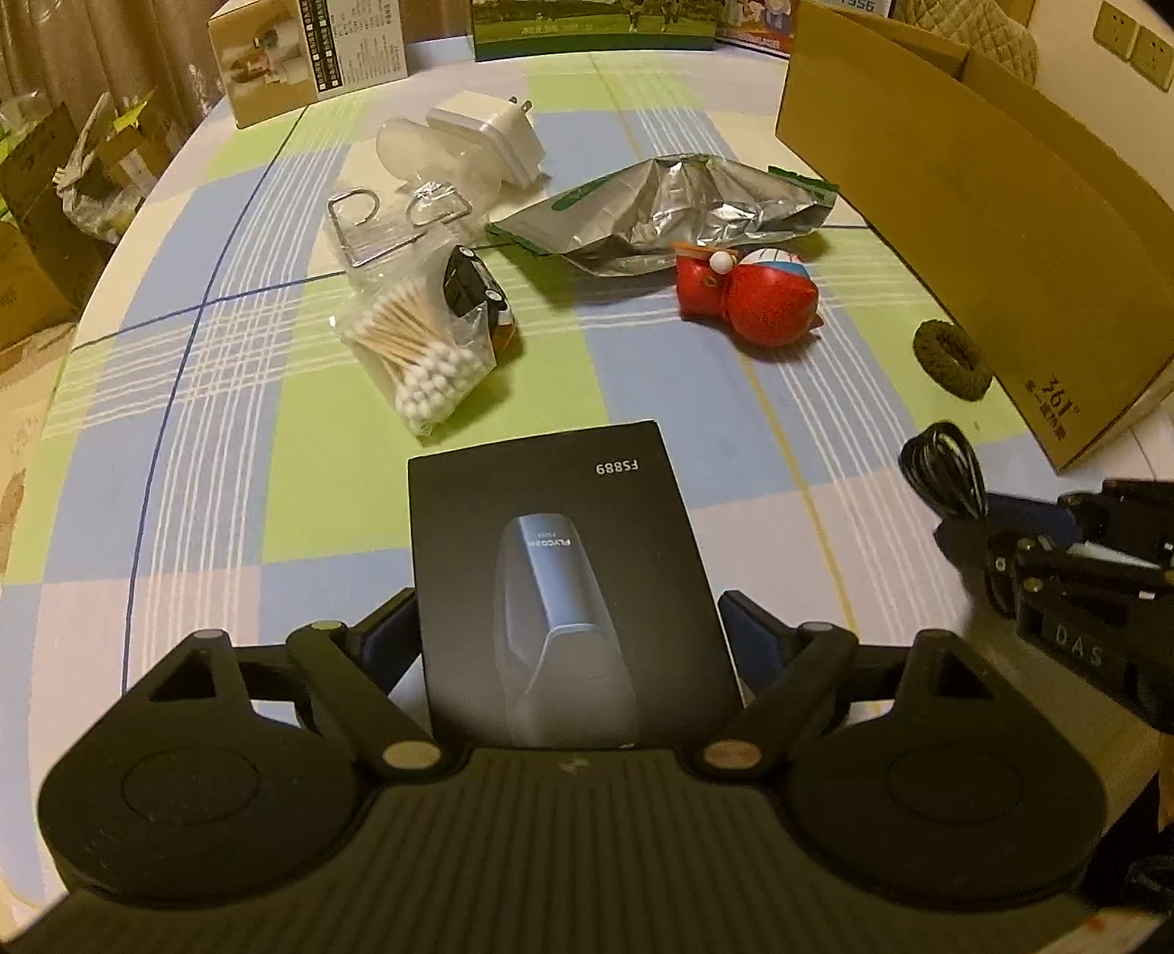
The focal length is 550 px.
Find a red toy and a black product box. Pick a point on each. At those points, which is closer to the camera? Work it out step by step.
Red toy: at (768, 296), depth ~ 21.6 cm
Black product box: at (569, 617), depth ~ 12.9 cm
Comparison: 12.9 < 21.6
Answer: black product box
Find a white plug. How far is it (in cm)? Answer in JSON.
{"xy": [499, 124], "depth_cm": 25.4}
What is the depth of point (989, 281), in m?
0.22
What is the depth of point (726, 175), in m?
0.26
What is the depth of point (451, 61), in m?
0.44
